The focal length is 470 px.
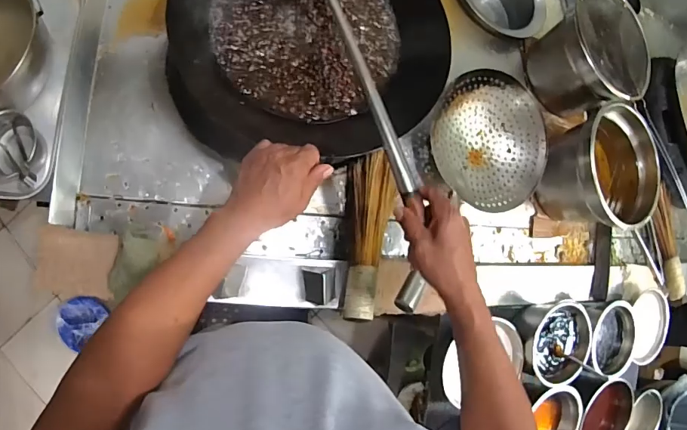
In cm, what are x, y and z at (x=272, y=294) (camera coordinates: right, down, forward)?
(-10.9, 12.6, 72.1)

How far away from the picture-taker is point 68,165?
2.212 feet

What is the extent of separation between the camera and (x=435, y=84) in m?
0.660

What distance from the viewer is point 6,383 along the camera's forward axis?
1.152 meters

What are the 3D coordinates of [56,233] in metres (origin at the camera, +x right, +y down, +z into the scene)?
(-0.446, 0.035, 0.629)

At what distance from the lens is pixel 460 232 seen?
1.658 ft

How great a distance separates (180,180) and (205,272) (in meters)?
0.326

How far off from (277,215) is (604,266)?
780mm

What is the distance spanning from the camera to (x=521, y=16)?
98.5cm

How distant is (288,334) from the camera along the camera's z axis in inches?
17.96

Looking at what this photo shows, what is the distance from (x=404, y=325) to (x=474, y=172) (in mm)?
489

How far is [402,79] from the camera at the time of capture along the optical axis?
685mm

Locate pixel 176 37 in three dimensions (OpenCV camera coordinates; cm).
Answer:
(-23.6, -25.9, 60.9)

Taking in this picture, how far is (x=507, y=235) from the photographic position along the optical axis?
90.5 centimetres

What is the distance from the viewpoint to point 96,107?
0.700 meters

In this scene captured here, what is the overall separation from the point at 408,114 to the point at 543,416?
66.0 cm
